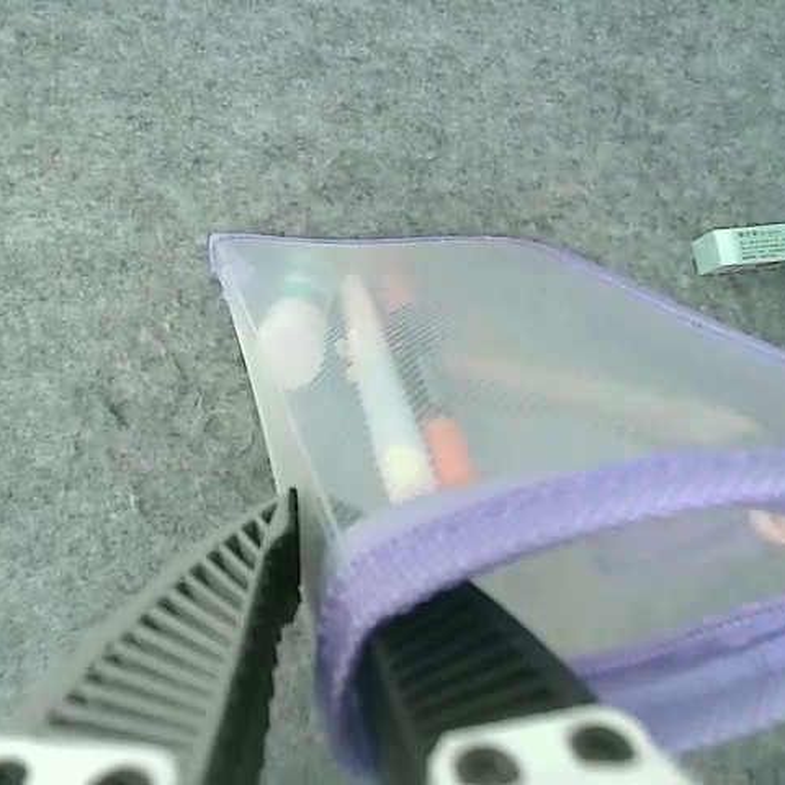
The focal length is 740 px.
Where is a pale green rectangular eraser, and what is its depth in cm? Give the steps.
Position in the image: (767, 246)
Edges: (763, 225), (769, 263)
Size in pixels = sqrt((769 - 763)^2 + (263 - 225)^2) = 38 px
Real size: about 1.7 cm
Depth = focal length * real size / size in pixels = 740 * 1.7 / 38 = 33.1 cm
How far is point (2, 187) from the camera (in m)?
0.275
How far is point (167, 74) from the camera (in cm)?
29.6
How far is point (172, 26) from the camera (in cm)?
30.1
